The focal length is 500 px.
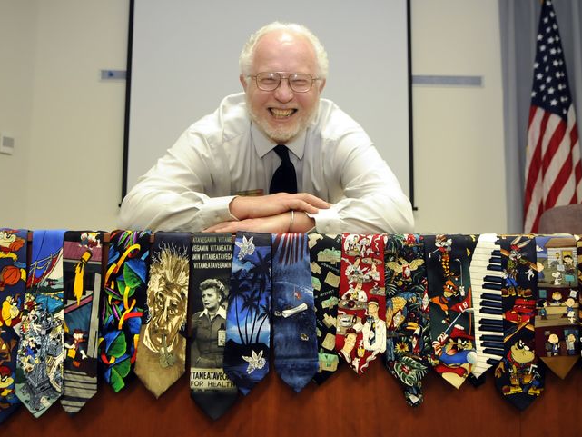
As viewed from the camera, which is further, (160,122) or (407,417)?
(160,122)

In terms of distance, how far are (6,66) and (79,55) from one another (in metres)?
0.42

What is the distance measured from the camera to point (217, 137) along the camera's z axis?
1.55 meters

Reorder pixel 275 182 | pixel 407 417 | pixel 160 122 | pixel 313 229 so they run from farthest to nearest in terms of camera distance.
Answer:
pixel 160 122, pixel 275 182, pixel 313 229, pixel 407 417

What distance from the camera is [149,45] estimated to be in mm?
3087

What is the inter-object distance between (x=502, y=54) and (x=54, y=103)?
2.81 meters

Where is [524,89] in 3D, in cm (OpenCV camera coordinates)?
(145, -80, 308)

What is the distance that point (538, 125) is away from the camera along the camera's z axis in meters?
2.92

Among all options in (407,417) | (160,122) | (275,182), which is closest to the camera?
(407,417)

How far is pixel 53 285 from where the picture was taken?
34.0 inches

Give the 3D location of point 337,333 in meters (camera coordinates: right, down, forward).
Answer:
(0.08, 0.20, 0.85)

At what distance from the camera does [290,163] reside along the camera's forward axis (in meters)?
1.55

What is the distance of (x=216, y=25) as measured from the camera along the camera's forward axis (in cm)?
309

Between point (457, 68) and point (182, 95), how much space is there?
5.59 feet

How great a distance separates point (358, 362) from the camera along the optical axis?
83 centimetres

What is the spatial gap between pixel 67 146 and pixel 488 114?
8.59ft

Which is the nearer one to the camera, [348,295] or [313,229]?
[348,295]

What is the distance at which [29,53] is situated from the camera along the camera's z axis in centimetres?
310

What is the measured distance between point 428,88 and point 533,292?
2.45 meters

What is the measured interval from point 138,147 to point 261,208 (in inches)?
83.0

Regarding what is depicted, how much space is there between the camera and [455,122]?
3.08 meters

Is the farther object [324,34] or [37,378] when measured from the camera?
[324,34]

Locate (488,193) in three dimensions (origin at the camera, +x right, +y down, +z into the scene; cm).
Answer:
(122, -15, 307)
